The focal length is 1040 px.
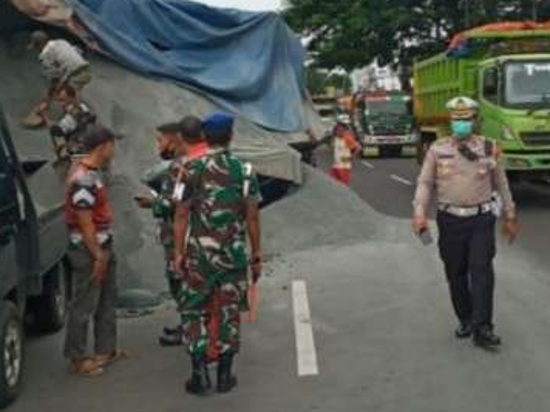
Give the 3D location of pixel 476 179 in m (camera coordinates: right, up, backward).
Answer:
(1.40, 0.18, -7.17)

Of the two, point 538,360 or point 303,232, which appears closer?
point 538,360

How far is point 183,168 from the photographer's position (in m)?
6.32

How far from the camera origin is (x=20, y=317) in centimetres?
656

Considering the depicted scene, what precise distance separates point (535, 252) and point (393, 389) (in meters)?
6.09

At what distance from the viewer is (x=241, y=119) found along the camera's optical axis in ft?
41.3

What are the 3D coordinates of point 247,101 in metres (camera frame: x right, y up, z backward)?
(-0.34, 1.34, -13.29)

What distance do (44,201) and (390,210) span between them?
8.46 m

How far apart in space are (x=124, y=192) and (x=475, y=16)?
30.6 metres

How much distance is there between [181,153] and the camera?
7322 mm

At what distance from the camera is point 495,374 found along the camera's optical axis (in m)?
6.31

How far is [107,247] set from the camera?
270 inches

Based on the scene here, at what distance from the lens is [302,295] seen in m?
9.24

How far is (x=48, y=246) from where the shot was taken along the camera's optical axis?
7.84 metres

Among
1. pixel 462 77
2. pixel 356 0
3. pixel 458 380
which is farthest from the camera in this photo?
pixel 356 0

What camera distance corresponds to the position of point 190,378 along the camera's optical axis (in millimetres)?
6466

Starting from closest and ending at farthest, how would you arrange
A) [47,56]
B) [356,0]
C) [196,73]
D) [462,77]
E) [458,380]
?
[458,380], [47,56], [196,73], [462,77], [356,0]

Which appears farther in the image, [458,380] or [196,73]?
[196,73]

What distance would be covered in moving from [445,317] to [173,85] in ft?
17.5

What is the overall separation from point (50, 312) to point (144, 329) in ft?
2.52

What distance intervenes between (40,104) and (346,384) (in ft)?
20.0

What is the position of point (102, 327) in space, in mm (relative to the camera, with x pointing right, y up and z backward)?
(-1169, -829, -7092)
